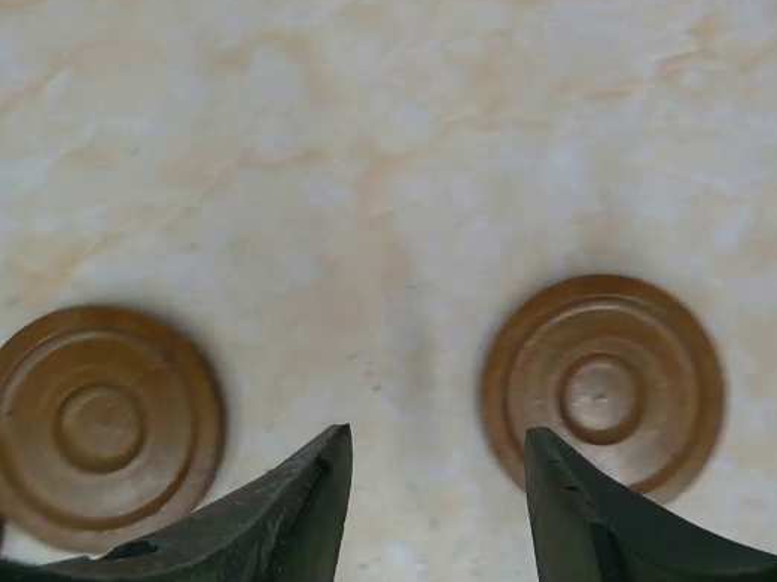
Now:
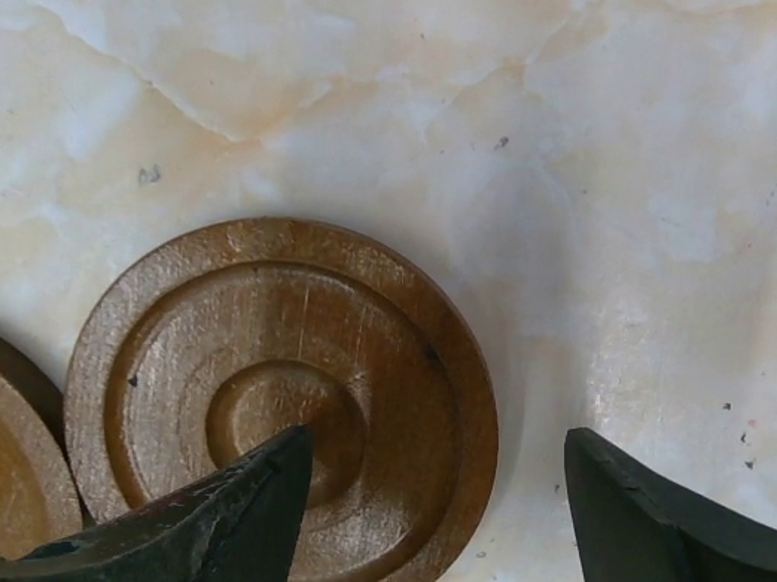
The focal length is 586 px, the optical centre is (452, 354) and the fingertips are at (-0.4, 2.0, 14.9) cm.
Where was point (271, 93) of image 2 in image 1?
[69, 248]
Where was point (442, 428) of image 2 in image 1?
[184, 401]
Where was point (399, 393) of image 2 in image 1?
[156, 386]
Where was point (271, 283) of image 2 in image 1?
[76, 342]
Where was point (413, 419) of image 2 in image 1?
[167, 399]
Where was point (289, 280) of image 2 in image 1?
[85, 338]
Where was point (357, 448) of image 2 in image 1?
[140, 424]
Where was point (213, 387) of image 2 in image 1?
[53, 407]
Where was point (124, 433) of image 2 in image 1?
[7, 447]
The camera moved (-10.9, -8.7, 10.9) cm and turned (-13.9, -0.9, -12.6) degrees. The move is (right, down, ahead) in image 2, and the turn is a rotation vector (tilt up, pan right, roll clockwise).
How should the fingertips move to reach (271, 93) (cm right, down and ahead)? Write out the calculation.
Same point in image 1: (69, 248)
Lens distortion: small
With the camera's turn undone = (69, 248) rotated by (13.9, 0.9, 12.6) degrees = (97, 4)
Parallax in x = 97 - 271 = -174 px
Pixels from centre = 97 - 452 = -355 px
Depth = (focal length * move right - pixels from centre * move ahead) / parallax = (586 * (-10.9) - (-355) * 10.9) / (-174) = (-6387.4 - (-3869.5)) / (-174) = -2517.9 / (-174) = 14.5 cm
Right of the camera = (x - centre x) * depth / focal length = (271 - 452) * 14.5 / 586 = -4.5 cm
Down from the camera = (y - centre y) * depth / focal length = (93 - 354) * 14.5 / 586 = -6.5 cm
From the fingertips = (right, down, depth) - fingertips = (-4.5, -6.5, 14.5) - (-0.4, 2.0, 14.9) = (-4.1, -8.5, -0.4) cm
Between the fingers? no
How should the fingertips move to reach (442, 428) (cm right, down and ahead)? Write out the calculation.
Same point in image 1: (184, 401)
Lens distortion: small
With the camera's turn undone = (184, 401) rotated by (13.9, 0.9, 12.6) degrees = (201, 199)
Parallax in x = 201 - 442 = -241 px
Pixels from centre = 201 - 452 = -251 px
Depth = (focal length * move right - pixels from centre * move ahead) / parallax = (586 * (-10.9) - (-251) * 10.9) / (-241) = (-6387.4 - (-2735.9)) / (-241) = -3651.5 / (-241) = 15.2 cm
Right of the camera = (x - centre x) * depth / focal length = (442 - 452) * 15.2 / 586 = -0.3 cm
Down from the camera = (y - centre y) * depth / focal length = (428 - 354) * 15.2 / 586 = 1.9 cm
From the fingertips = (right, down, depth) - fingertips = (-0.3, 1.9, 15.2) - (-0.4, 2.0, 14.9) = (0.1, -0.1, 0.3) cm
Between the fingers? yes
